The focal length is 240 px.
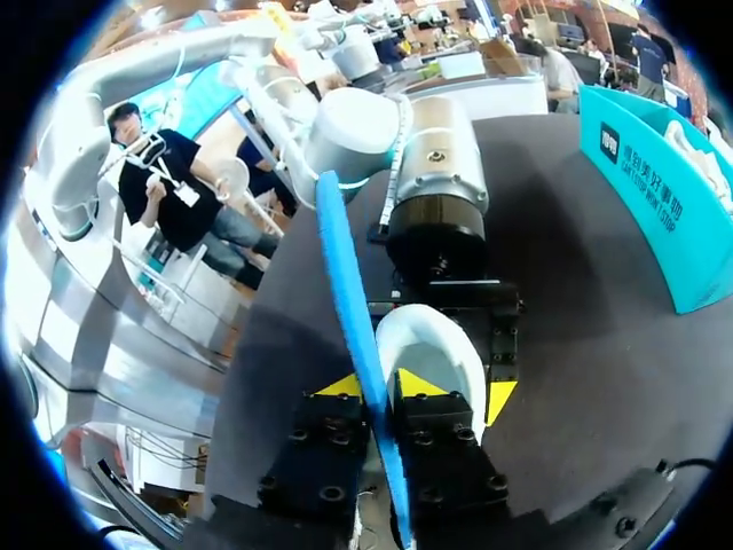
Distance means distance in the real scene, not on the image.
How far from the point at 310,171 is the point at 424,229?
0.657ft

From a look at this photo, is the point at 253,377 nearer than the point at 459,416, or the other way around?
the point at 459,416

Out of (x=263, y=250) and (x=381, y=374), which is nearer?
(x=381, y=374)

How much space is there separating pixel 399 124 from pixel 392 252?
16.9cm

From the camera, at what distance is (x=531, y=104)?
2.302 ft

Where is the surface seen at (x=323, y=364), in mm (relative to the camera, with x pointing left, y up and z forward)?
(70, -98, 267)

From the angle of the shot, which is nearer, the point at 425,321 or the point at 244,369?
the point at 425,321

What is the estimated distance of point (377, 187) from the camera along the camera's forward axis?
17.76 inches

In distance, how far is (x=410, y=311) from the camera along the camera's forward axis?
0.405 feet

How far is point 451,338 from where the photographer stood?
117mm

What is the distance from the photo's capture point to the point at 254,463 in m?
0.213

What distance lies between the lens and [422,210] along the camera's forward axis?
5.51 inches

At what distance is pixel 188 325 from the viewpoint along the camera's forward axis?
763 mm

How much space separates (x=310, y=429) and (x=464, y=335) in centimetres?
8.8

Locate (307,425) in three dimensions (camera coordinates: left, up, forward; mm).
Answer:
(26, -50, 71)

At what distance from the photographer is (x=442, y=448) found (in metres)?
0.062

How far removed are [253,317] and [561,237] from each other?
0.478 metres
